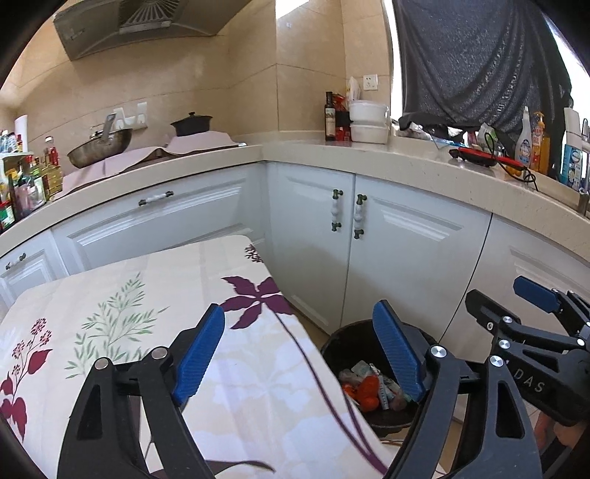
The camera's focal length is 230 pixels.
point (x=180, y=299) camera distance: 31 cm
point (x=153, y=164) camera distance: 54 cm
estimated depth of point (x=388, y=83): 80 cm
